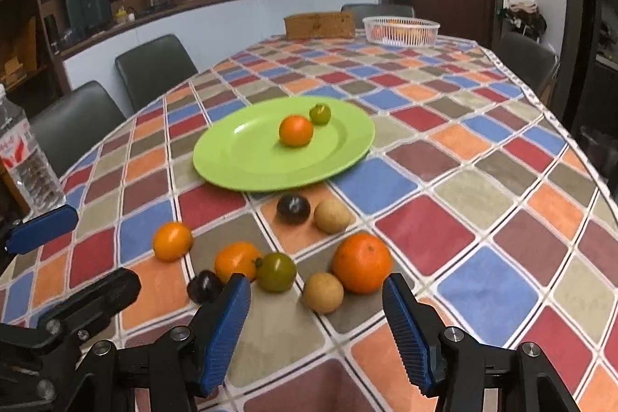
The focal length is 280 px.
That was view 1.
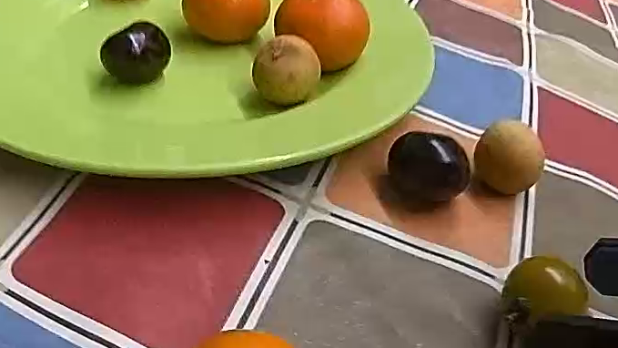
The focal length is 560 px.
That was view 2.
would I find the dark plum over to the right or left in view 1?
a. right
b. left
b. left
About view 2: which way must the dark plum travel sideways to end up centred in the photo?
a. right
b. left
a. right
